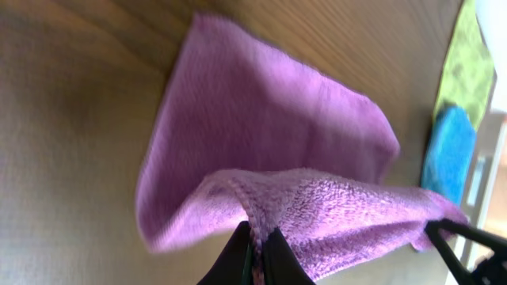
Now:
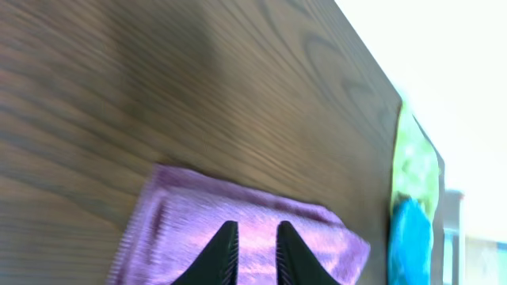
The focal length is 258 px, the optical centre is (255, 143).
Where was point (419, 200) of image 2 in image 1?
[465, 109]
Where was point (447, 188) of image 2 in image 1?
[493, 107]
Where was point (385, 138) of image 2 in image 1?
[440, 35]
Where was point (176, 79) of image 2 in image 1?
out of view
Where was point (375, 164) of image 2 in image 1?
[425, 63]
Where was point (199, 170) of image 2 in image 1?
[246, 30]
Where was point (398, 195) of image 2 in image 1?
[444, 101]
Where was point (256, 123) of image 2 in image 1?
out of view
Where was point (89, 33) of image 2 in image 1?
out of view
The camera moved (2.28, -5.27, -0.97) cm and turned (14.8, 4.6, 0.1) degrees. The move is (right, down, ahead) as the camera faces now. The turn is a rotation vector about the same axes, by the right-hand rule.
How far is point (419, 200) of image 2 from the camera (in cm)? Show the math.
Match in image 1: (465, 109)
Lens distortion: small
Corrected for the turn = (465, 109) rotated by (-14.8, -4.6, -0.1) degrees = (433, 176)
Disparity in y = 176 - 200 = -24 px
Pixels from centre = 176 - 143 = 33 px
Depth = (focal length * move down - pixels from centre * move ahead) / disparity = (258 * (-5.27) - 33 * (-0.97)) / (-24) = (-1359.66 - (-32.01)) / (-24) = -1327.65 / (-24) = 55.3 cm
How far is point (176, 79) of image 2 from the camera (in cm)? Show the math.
Match in image 1: out of view, so can't triangulate
Depth: about 19.5 cm
